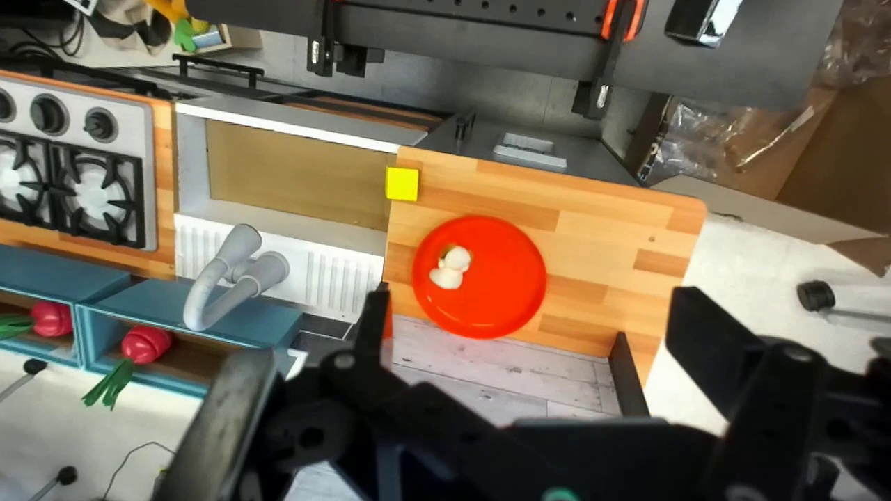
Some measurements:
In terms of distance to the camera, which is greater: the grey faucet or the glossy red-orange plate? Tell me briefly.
The glossy red-orange plate is the more distant one.
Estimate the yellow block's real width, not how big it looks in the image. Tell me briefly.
Best guess: 44 mm.
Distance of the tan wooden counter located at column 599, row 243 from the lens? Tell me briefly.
Looks like 667 mm.
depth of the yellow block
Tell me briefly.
664 mm.
